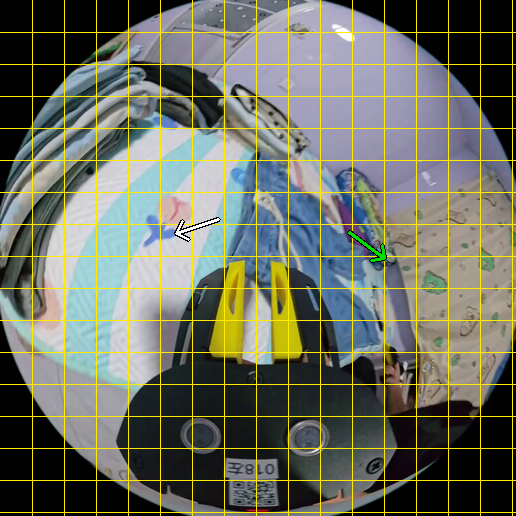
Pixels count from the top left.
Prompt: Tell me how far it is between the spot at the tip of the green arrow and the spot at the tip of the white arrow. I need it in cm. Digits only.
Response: 184.6

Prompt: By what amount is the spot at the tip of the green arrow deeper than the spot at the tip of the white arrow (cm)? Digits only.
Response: 109.0

